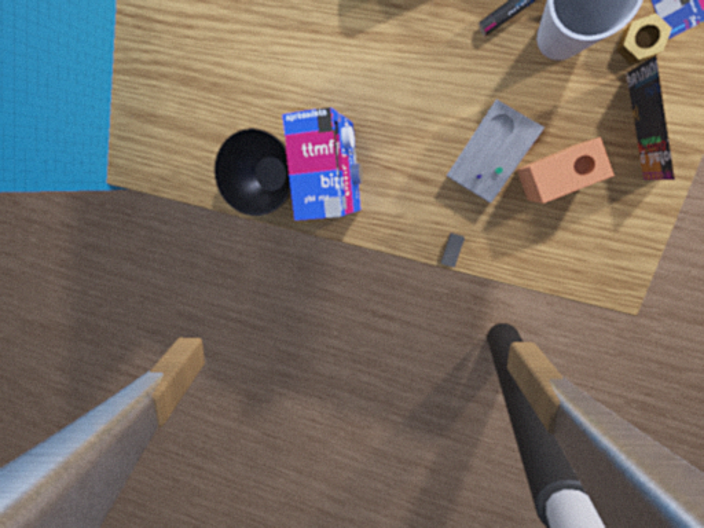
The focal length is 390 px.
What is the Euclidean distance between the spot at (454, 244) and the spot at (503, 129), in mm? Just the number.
144

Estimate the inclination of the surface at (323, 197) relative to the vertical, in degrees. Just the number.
90

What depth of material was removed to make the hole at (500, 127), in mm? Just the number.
5

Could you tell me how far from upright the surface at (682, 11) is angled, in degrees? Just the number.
90

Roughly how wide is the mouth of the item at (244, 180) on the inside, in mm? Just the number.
107

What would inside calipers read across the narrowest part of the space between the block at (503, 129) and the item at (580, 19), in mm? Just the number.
67

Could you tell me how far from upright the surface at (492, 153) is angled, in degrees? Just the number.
90

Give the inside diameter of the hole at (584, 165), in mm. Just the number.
20

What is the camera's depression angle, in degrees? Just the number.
73

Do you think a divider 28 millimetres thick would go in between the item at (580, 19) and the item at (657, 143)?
yes

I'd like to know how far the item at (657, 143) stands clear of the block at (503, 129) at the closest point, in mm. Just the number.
99

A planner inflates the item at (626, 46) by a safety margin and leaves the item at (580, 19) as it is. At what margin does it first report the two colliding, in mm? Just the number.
30

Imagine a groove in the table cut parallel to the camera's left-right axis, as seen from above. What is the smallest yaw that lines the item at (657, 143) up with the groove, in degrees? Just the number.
75

